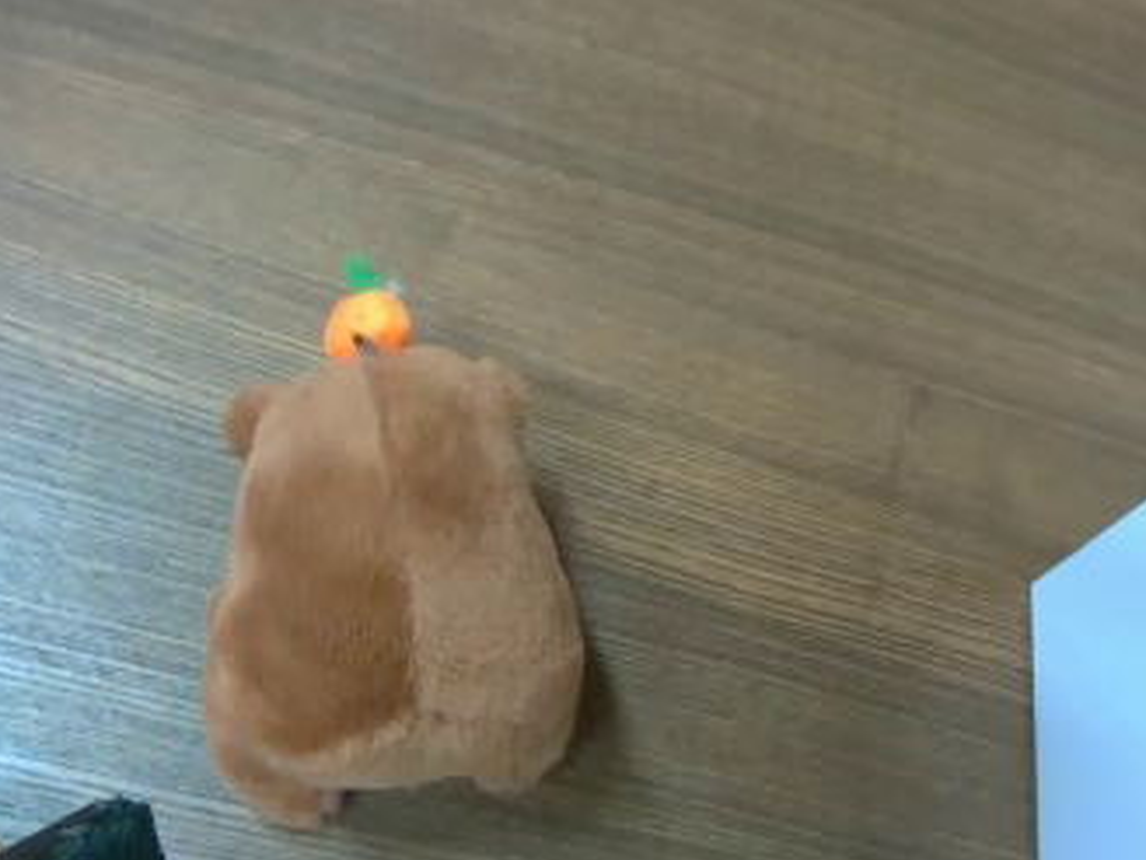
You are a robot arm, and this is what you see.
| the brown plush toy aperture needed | 0.067 m |
